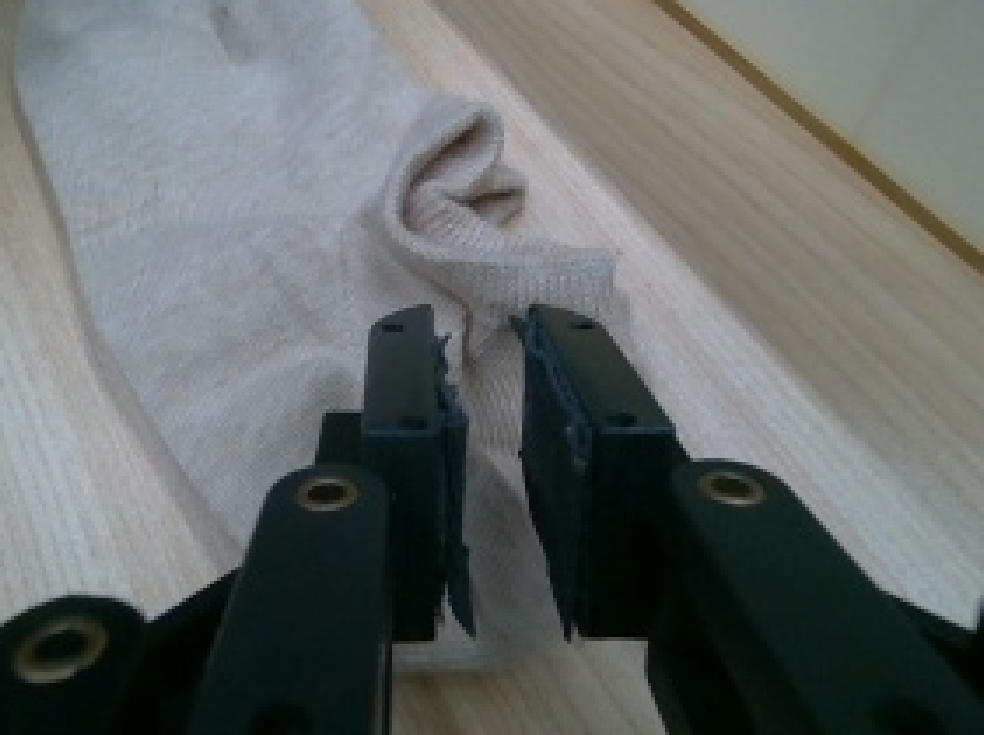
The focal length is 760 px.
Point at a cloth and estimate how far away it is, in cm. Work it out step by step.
Location: (288, 197)
Edge pixels: (154, 422), (503, 136)
Apparent size = sqrt((503 - 154)^2 + (422 - 136)^2) = 451 px
Actual size: about 8.2 cm
Depth = focal length * actual size / apparent size = 760 * 8.2 / 451 = 13.8 cm
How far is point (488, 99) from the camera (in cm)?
17.0
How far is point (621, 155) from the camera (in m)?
0.16
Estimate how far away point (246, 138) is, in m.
0.16
